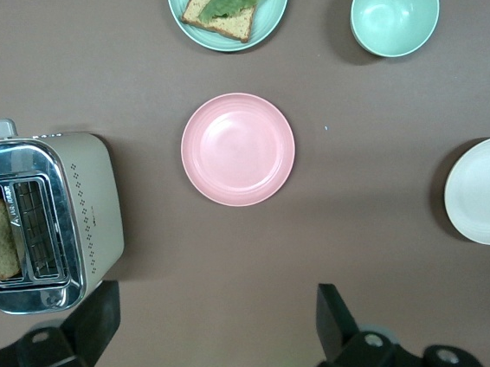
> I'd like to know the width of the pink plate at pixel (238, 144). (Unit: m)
~0.200 m
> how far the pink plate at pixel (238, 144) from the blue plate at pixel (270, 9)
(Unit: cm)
~23.4 cm
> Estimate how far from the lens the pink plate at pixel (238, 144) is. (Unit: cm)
~60.8 cm
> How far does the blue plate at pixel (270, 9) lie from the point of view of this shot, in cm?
~55.7 cm
